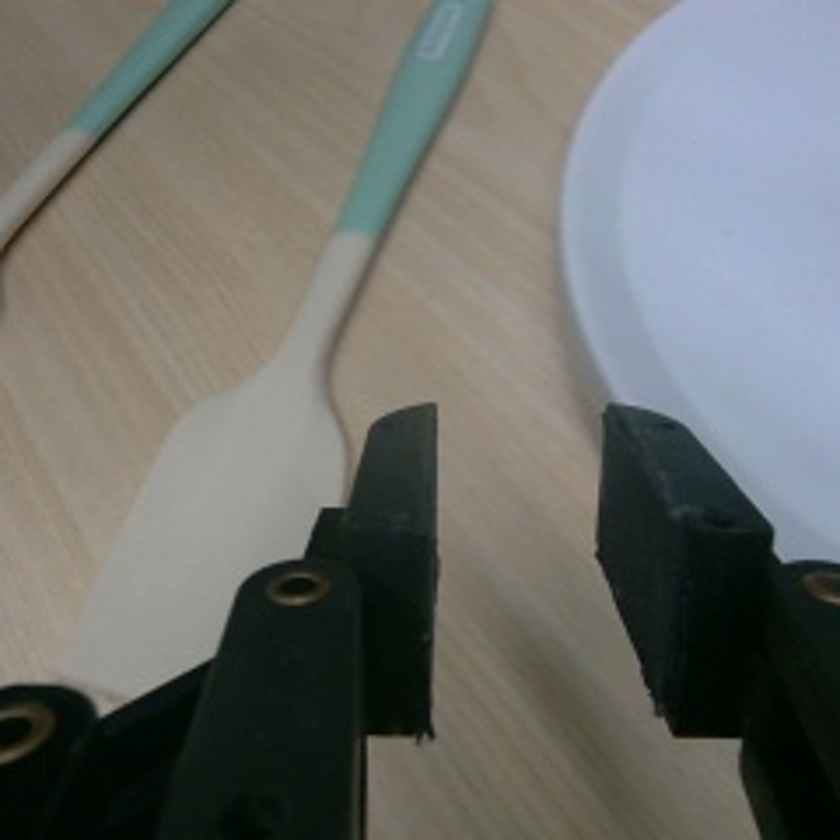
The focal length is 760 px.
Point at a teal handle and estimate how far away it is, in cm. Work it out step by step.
Position in the image: (442, 47)
Opposite edges: (386, 104), (438, 126)
Apparent span = √((438 − 386)² + (126 − 104)²) = 56 px
Real span ≈ 1.5 cm
Depth = focal length × real span ÷ apparent span = 760 × 1.5 ÷ 56 = 20.4 cm
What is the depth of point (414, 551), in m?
0.07
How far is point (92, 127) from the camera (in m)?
0.20
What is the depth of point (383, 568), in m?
0.07
